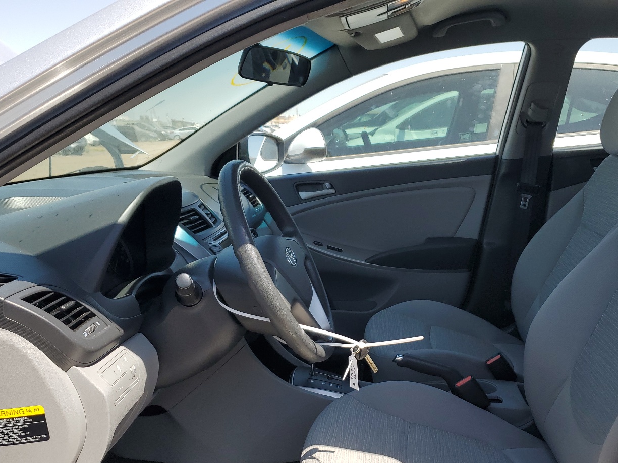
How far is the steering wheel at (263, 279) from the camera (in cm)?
104.0
